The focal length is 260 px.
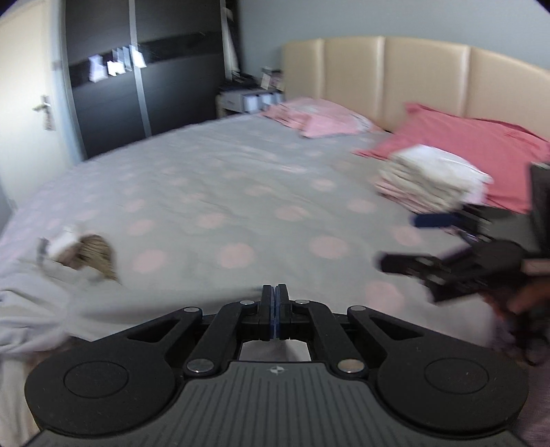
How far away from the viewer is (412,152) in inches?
22.00

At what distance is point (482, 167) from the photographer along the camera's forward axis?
2.012 ft

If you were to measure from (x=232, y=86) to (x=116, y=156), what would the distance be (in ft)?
4.621

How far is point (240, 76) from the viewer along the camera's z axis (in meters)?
2.188

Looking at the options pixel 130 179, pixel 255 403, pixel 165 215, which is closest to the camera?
pixel 255 403

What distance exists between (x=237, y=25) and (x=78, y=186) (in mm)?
2275

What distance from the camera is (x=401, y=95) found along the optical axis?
3.364ft

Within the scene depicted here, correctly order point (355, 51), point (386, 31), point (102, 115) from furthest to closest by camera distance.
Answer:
point (102, 115) > point (355, 51) > point (386, 31)

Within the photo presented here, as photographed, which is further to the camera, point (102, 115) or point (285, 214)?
point (102, 115)

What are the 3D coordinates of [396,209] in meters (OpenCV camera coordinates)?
(0.295, -0.050, 0.584)

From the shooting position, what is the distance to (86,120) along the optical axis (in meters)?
1.697

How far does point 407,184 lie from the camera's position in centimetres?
56.0

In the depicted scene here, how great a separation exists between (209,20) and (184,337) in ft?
9.130

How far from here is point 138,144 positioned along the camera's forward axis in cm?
130.3

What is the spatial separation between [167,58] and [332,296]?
2497 millimetres

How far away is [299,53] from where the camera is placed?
1465 mm

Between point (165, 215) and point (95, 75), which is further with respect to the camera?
point (95, 75)

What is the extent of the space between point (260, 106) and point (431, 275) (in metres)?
1.951

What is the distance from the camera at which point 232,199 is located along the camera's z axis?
0.664m

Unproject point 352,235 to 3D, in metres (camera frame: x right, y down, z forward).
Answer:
(0.156, 0.010, 0.514)

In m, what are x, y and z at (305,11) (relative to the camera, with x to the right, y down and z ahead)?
(0.208, -1.564, 1.329)

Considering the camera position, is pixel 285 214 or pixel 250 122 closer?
pixel 285 214

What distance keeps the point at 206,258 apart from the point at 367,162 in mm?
655
